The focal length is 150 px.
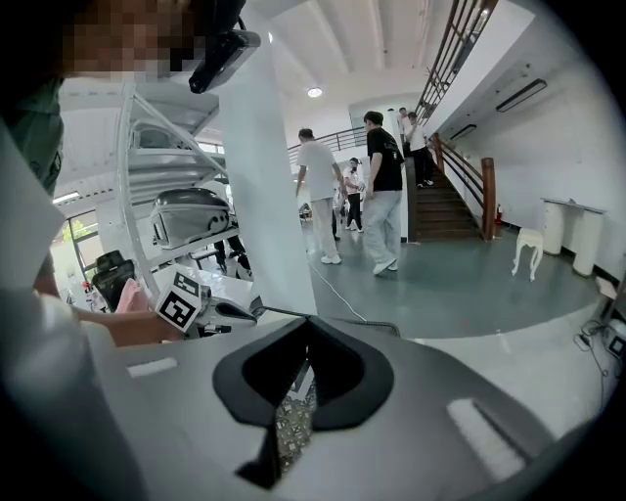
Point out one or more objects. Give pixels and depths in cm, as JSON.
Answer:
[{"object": "staircase", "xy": [441, 206], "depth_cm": 187.8}]

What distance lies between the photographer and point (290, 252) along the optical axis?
2.494 ft

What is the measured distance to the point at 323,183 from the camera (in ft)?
5.288

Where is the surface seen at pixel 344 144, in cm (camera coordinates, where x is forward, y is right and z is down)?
(454.2, 114.8, -372.8)

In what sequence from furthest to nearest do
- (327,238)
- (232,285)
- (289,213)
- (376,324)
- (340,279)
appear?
(327,238)
(340,279)
(232,285)
(289,213)
(376,324)

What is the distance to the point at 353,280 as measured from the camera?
4.742ft

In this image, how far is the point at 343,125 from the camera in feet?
14.061

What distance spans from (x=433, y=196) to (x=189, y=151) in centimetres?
288.0

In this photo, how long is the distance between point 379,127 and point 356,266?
58.23 inches

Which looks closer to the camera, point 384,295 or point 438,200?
point 384,295

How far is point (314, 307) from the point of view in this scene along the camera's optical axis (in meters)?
0.998

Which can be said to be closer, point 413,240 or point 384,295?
point 384,295

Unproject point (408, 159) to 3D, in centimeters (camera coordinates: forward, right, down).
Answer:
(167.1, 134.6, -126.9)

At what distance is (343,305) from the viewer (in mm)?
1127

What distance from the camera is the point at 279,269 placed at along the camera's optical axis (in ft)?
2.310

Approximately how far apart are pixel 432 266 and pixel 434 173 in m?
1.596

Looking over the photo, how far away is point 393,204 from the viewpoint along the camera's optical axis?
4.151ft

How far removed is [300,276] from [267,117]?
0.844 meters
